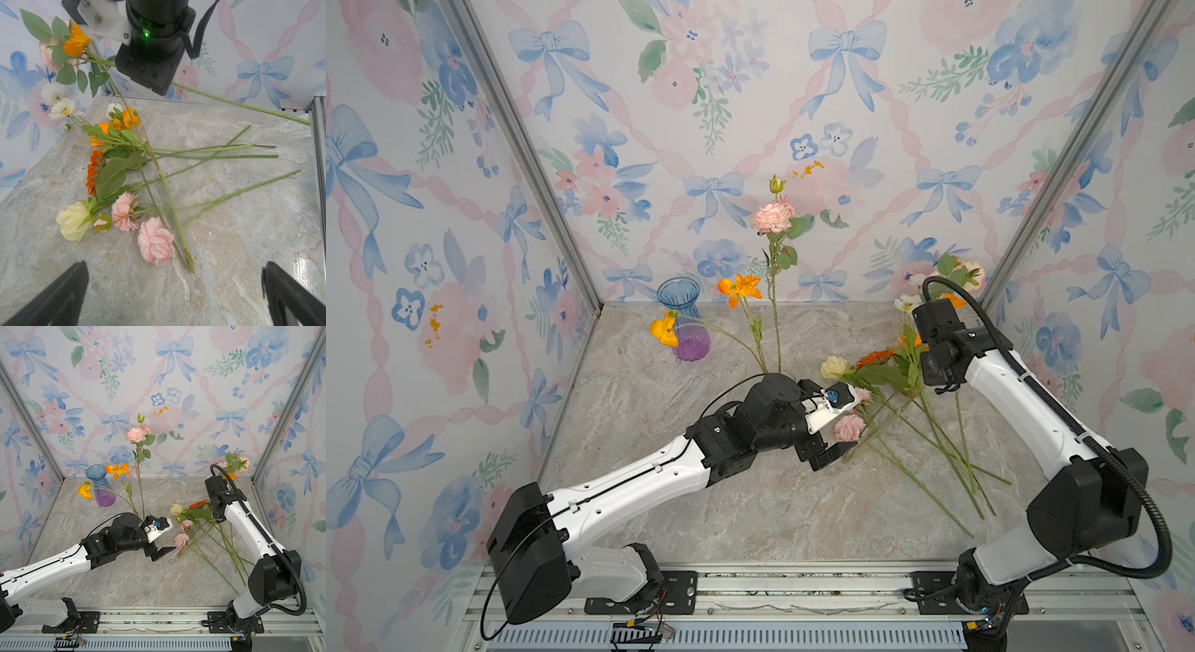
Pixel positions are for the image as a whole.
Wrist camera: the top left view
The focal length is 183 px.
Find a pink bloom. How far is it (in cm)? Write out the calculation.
Pixel: (156, 244)
Edge pixels: (142, 223), (167, 259)
Size in pixels = √((167 - 142)² + (259 - 223)²) = 44 px
Real size ≈ 7.3 cm
Depth = focal length · real size / size in pixels = 183 · 7.3 / 44 = 30.4 cm
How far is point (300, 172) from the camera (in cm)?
39.2
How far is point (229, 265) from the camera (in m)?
0.311
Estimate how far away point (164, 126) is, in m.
0.548
